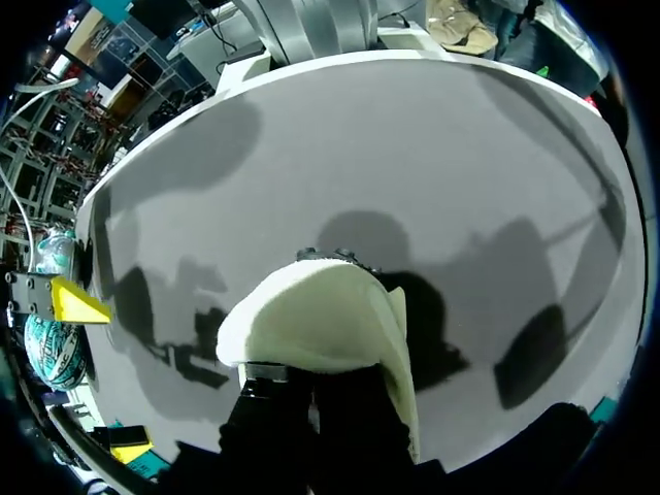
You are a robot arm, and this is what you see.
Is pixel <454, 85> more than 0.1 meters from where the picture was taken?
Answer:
Yes.
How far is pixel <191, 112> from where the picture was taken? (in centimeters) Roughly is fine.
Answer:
26 centimeters.
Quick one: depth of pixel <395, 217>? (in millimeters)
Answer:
163 millimeters.
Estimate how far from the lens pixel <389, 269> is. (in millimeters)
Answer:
158 millimeters.
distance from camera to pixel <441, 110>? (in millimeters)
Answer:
168 millimeters.
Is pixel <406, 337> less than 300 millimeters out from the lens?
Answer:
Yes.
